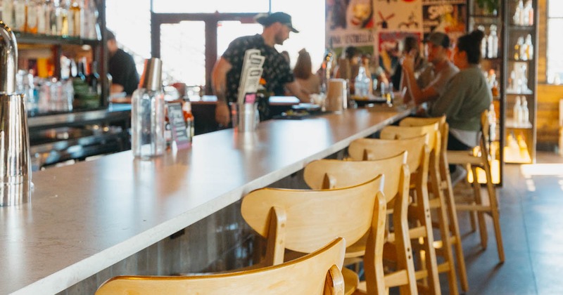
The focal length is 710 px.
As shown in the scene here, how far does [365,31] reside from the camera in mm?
8672

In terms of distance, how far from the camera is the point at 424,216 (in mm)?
3328

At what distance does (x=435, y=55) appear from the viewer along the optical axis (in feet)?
20.0

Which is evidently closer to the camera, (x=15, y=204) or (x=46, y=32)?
(x=15, y=204)

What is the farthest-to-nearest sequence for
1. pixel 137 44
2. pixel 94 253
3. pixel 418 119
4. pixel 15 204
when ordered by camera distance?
pixel 137 44
pixel 418 119
pixel 15 204
pixel 94 253

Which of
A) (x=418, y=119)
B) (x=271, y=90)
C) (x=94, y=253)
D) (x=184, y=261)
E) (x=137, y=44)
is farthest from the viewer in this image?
(x=137, y=44)

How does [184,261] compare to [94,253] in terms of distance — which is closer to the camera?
[94,253]

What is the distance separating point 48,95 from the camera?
4719mm

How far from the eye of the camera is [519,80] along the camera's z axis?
8.42 meters

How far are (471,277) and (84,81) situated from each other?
3.01 meters

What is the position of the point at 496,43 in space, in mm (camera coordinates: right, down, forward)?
(2293, -1107, 7562)

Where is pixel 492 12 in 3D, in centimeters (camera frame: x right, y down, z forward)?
(222, -143, 747)

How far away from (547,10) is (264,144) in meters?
8.60

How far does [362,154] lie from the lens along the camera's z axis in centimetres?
290

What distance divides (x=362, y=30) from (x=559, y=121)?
3537 millimetres

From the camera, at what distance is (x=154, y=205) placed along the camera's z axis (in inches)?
61.4

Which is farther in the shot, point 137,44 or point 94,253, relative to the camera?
point 137,44

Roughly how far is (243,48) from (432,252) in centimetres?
252

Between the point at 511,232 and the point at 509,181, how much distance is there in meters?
2.39

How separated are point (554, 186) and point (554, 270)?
128 inches

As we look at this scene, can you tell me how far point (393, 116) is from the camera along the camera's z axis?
468cm

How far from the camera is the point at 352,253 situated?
7.89ft

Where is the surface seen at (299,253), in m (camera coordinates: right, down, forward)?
(0.06, 0.37, 2.45)
